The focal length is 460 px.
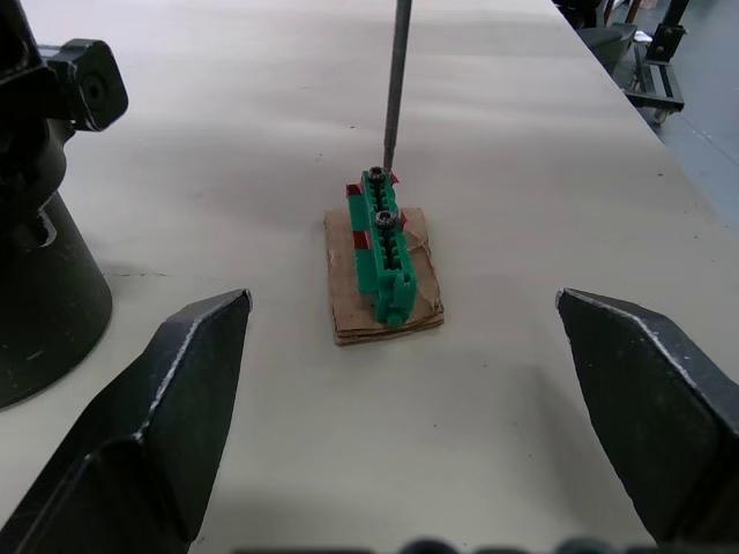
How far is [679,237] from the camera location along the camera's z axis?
140 millimetres

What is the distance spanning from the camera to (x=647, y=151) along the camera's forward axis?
179 mm

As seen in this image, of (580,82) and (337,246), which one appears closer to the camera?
(337,246)

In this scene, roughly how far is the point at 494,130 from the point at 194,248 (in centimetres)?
12.7

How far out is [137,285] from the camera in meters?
0.12

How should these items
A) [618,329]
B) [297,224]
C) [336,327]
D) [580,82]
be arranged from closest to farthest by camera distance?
[618,329], [336,327], [297,224], [580,82]

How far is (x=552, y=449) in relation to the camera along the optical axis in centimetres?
9.1

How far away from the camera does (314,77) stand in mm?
225

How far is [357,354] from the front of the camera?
107 mm

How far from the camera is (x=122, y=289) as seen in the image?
0.399 ft

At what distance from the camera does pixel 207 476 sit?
0.08 m

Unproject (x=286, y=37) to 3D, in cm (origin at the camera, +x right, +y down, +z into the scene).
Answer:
(-4.9, -14.0, 27.0)

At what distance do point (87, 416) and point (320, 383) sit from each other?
0.05 meters

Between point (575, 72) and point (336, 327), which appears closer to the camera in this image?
point (336, 327)

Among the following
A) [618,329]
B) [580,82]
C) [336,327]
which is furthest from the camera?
[580,82]

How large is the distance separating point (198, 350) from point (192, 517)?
0.99 inches

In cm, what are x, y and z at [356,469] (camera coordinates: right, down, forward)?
(-0.3, 3.8, 8.8)

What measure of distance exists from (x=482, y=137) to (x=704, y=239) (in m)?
0.09

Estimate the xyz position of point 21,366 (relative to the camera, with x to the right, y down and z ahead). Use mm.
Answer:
(-70, 19, 91)

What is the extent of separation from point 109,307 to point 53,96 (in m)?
0.06

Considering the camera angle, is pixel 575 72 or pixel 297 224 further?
pixel 575 72

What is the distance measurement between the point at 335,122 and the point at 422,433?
13.8 cm

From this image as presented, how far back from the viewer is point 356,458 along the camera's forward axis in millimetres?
90
